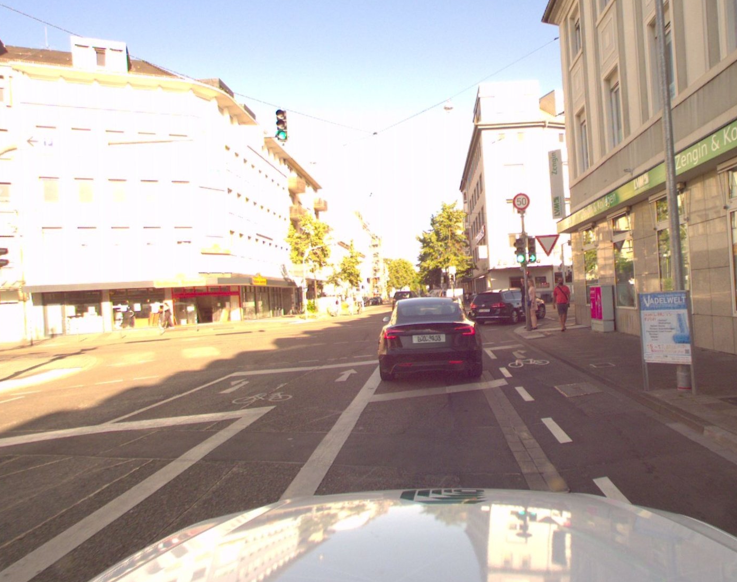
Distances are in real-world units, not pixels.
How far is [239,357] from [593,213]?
10.6 metres

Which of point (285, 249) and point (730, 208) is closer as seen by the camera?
point (730, 208)

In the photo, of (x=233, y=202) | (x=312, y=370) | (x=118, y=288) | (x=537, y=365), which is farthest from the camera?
(x=233, y=202)

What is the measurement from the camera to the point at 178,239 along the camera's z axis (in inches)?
1427

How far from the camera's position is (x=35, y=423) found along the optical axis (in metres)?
7.73

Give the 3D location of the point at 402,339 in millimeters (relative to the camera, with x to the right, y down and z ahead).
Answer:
(598, 782, 8244)

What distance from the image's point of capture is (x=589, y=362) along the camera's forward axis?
8.77 m

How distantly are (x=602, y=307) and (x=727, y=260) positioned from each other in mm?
5758

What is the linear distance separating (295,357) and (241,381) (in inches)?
135

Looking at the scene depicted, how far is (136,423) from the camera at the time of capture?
711 centimetres

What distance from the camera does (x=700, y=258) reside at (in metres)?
9.00

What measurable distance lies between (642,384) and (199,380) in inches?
326

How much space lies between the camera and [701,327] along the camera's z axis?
913 centimetres

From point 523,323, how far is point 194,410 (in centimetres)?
1492

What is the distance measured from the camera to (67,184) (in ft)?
113

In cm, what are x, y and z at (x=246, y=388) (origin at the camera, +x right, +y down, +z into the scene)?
(-210, 171, 949)

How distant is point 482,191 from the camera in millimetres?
48424

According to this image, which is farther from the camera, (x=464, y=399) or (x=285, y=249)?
(x=285, y=249)

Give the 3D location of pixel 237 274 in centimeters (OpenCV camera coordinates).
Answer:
(-940, -115, 3959)

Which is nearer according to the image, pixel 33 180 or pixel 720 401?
pixel 720 401

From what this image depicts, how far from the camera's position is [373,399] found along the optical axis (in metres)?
7.74

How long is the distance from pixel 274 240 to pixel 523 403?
44532mm

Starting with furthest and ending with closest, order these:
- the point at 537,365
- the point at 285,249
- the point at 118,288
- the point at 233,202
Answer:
the point at 285,249 → the point at 233,202 → the point at 118,288 → the point at 537,365
